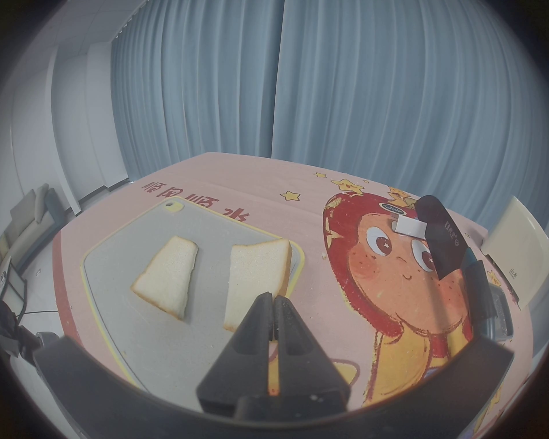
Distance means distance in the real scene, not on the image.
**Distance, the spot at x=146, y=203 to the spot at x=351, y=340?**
About 14.2 inches.

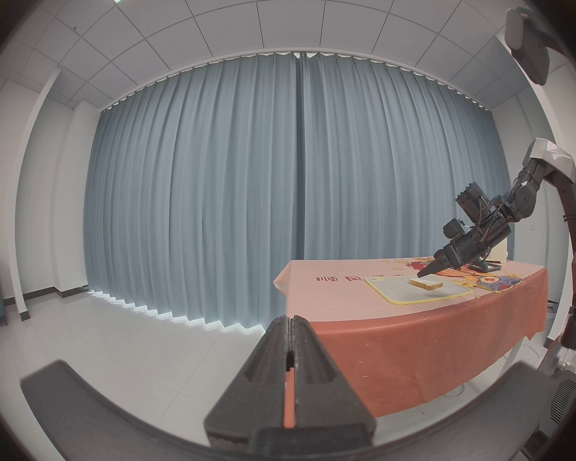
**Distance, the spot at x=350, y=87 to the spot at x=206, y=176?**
About 64.5 inches.

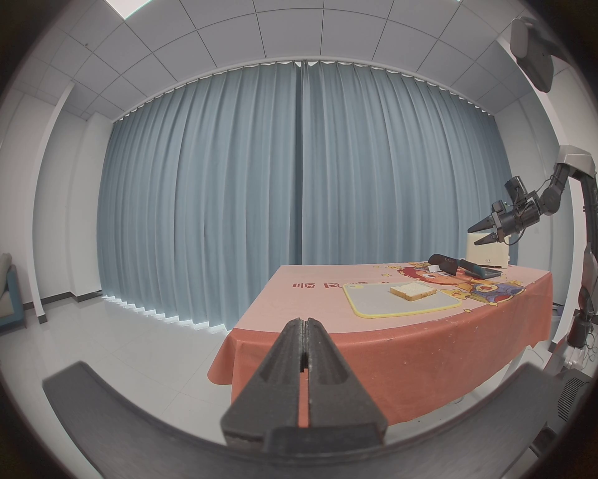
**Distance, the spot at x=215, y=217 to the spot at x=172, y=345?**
About 47.6 inches.

